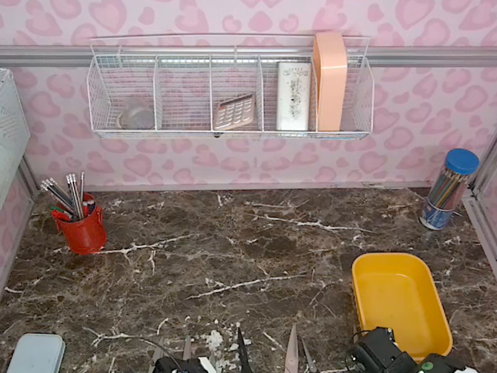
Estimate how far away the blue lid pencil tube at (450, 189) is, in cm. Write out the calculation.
Opposite edges: (429, 230), (470, 148)
Real span ≈ 21.9 cm
Apparent span = √((470 - 429)² + (230 - 148)²) = 92 px
Focal length ≈ 470 px
Distance from the camera = focal length × real span / apparent span = 470 × 21.9 / 92 = 111.9 cm
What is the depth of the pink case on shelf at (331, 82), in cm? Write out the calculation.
Opposite edges: (331, 31), (331, 132)
Real span ≈ 18.7 cm
Apparent span = 132 - 31 = 101 px
Distance from the camera = focal length × real span / apparent span = 470 × 18.7 / 101 = 87.0 cm
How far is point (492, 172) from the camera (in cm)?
120.8
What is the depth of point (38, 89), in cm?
105.9
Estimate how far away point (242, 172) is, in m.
1.24
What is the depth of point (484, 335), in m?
0.96
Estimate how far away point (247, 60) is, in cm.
97.1
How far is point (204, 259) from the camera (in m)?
1.09
